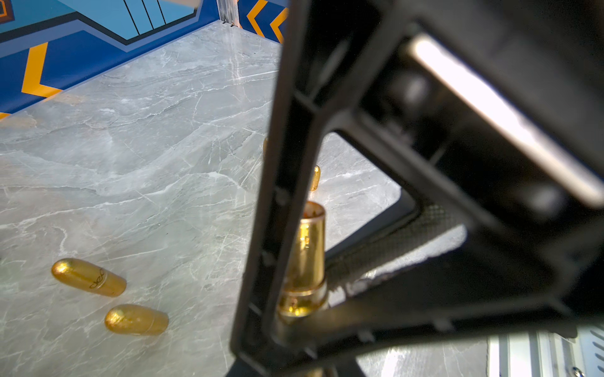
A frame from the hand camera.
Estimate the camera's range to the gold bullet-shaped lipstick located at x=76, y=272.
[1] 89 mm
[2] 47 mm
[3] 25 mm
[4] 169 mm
[4]
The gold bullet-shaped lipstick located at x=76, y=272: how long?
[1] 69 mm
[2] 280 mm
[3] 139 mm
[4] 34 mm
[1]
